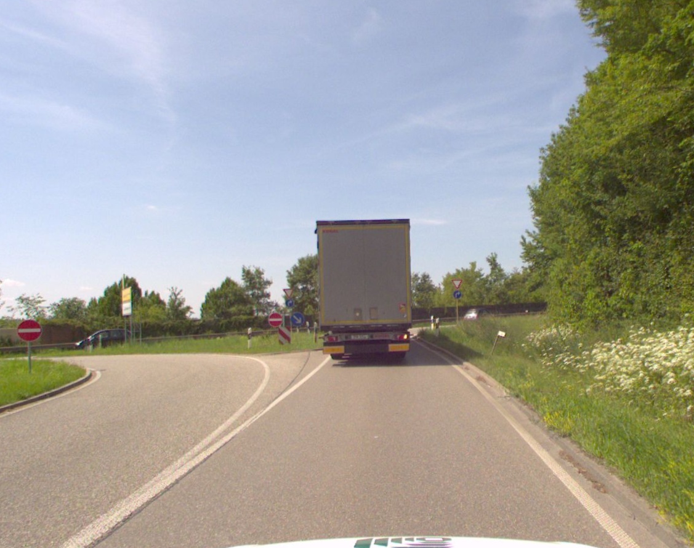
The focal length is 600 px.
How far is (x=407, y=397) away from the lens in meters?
10.6

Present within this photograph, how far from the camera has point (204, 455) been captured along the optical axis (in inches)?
258

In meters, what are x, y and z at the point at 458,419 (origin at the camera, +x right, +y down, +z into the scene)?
(1.61, 2.04, 8.22)

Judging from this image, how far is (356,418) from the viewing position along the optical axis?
856 centimetres

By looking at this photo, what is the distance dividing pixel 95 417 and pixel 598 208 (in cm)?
1459

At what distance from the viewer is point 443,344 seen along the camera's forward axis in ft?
72.1

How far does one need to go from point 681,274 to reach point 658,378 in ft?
11.8

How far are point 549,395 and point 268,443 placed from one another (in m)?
4.62

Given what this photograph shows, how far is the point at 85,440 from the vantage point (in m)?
7.86

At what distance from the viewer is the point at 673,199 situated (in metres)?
13.3

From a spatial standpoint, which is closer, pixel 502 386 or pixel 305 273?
pixel 502 386

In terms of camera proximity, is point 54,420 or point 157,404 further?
point 157,404

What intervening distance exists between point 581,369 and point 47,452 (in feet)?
30.1

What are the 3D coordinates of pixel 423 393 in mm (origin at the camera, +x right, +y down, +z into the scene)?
(1494, 2220, 11046)

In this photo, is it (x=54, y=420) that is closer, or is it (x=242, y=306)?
(x=54, y=420)

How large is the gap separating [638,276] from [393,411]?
10.1 m

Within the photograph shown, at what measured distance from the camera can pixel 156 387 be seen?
538 inches

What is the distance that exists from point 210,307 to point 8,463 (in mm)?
67891

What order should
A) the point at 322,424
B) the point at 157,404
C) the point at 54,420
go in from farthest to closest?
the point at 157,404
the point at 54,420
the point at 322,424

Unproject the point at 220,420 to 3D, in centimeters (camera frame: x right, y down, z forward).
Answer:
(-181, 213, 885)

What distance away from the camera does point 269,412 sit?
9.26m

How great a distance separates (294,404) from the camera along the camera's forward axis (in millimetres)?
10064

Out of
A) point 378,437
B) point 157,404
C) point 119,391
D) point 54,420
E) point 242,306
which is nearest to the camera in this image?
point 378,437
